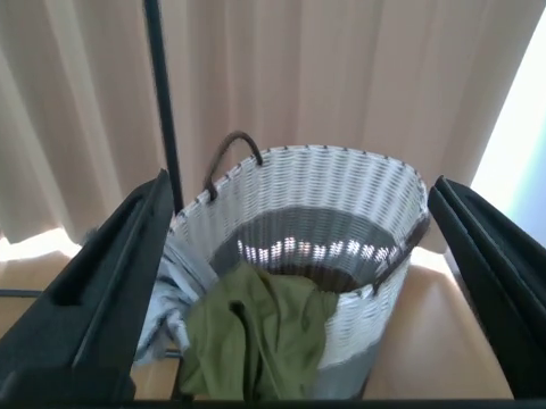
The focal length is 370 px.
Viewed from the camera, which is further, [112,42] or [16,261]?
[16,261]

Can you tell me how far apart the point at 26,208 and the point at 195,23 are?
68.2 centimetres

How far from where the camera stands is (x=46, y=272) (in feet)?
3.385

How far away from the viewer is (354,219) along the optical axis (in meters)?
0.783

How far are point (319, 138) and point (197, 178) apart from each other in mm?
349

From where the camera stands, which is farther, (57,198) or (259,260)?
(57,198)

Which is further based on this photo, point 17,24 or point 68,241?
point 68,241

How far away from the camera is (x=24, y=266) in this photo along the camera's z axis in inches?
41.01

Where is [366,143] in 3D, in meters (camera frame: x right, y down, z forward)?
(0.253, -0.162, 0.990)

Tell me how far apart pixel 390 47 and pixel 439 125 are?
0.785 ft

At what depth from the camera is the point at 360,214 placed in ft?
2.520

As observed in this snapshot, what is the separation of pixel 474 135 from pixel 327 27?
0.441 metres

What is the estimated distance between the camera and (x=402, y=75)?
0.896m

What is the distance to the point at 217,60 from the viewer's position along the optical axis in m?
0.839

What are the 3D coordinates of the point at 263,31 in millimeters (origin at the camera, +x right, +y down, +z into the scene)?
(-20, -375, 801)

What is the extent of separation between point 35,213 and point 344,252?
0.843 metres

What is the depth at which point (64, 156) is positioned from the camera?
942mm

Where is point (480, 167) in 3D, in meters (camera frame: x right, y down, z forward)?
(0.542, -0.096, 0.954)

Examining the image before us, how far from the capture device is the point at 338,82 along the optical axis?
0.889 m

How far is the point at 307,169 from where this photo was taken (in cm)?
75.4

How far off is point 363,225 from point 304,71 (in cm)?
38.6
